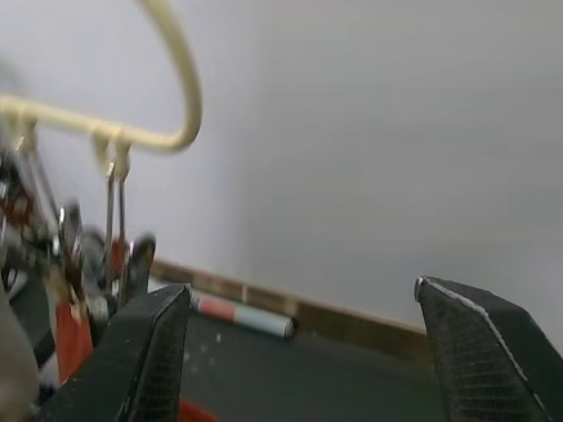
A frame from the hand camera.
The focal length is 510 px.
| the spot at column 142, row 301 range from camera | 8.7 cm. |
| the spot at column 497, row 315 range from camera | 7.6 cm. |
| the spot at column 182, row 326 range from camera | 8.9 cm. |
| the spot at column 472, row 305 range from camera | 8.2 cm. |
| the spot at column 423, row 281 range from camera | 11.0 cm. |
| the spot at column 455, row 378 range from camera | 8.7 cm. |
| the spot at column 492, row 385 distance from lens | 7.3 cm. |
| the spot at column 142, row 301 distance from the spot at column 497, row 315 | 5.9 cm. |
